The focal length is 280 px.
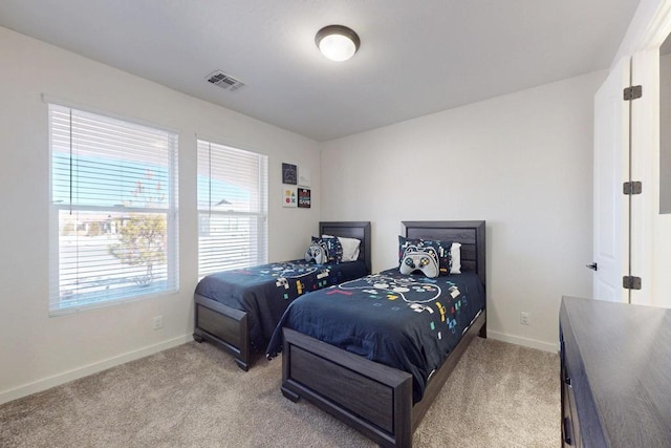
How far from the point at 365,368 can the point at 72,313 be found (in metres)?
2.31

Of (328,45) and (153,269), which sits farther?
(153,269)

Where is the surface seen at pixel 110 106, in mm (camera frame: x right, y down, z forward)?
(-1904, -994, 2332)

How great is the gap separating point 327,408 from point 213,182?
8.18 ft

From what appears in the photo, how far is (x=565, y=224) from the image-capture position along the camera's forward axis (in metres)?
2.49

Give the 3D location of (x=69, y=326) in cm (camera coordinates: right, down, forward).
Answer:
(-206, 80, 213)

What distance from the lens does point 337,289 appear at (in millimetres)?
2189

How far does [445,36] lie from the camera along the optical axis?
1925 millimetres

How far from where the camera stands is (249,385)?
6.68ft

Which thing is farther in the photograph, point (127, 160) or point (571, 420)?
point (127, 160)

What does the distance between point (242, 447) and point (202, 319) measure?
1489 mm

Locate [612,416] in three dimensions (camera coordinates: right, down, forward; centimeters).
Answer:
(45, 31, 44)

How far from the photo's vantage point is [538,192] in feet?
8.61

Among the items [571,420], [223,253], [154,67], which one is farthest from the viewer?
[223,253]

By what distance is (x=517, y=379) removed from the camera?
6.87ft

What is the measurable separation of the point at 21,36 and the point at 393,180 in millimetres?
3475

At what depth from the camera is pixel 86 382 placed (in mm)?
2086

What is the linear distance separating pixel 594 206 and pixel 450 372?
1.71 meters

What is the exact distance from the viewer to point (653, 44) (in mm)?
1555

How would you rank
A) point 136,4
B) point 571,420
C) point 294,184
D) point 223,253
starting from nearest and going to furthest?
point 571,420, point 136,4, point 223,253, point 294,184

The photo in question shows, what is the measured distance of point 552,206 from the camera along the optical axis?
2557 mm

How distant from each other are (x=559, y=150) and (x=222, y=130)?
3.41m

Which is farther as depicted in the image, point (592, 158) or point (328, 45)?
point (592, 158)
